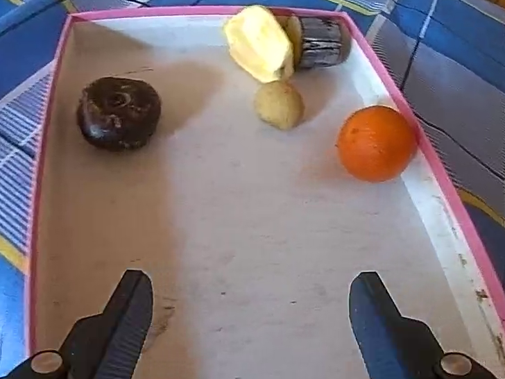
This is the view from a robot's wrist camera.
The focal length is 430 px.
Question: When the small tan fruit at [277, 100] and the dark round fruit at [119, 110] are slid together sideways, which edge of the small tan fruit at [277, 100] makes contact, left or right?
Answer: left

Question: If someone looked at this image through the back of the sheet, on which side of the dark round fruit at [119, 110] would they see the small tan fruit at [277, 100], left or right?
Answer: left

